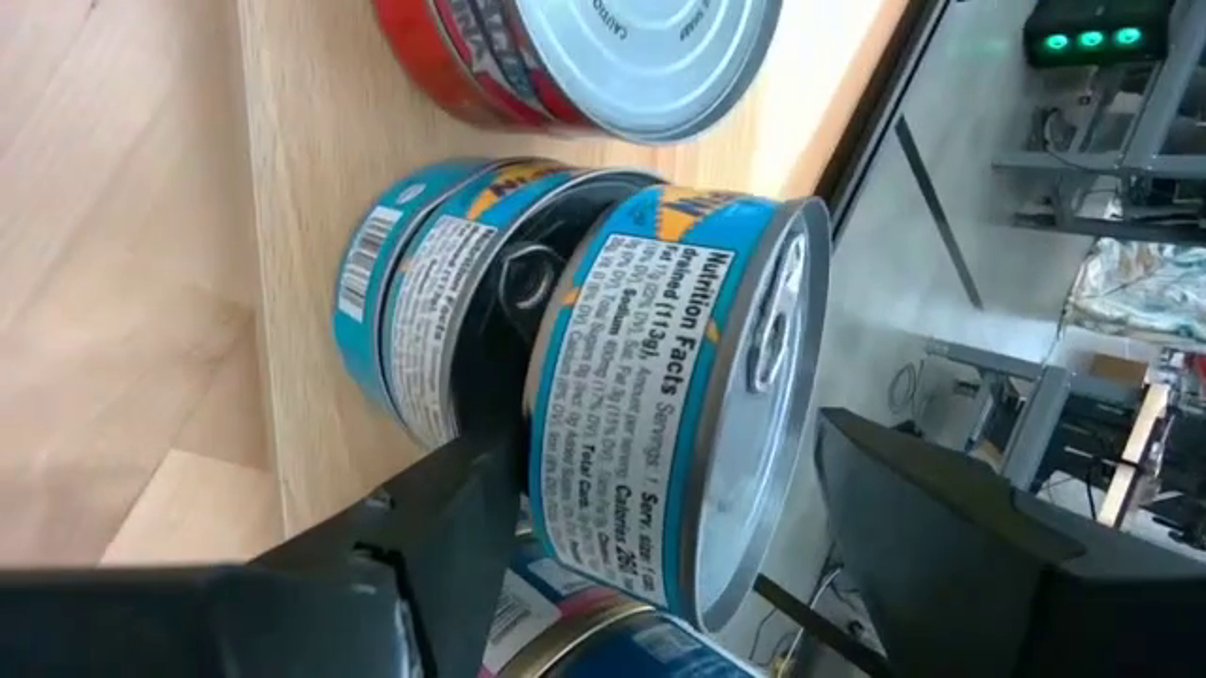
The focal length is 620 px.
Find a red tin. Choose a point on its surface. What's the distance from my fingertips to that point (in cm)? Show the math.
Where the fingertips would meet: pixel (659, 442), depth ≈ 10.9 cm
Red tin: pixel (547, 48), depth ≈ 11.9 cm
Ahead = object depth - fingertip depth = 11.9 - 10.9 = 1.0 cm
Right of the fingertips ≈ -2.1 cm
Down from the fingertips ≈ -7.5 cm
Straight-line distance = √(ahead² + right² + down²) = √(1.0² + (-2.1)² + (-7.5)²) = 7.9 cm
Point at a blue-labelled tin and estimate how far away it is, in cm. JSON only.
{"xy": [658, 394], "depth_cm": 9.1}
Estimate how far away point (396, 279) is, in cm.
13.7
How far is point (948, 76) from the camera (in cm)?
229.8
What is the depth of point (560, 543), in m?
0.108
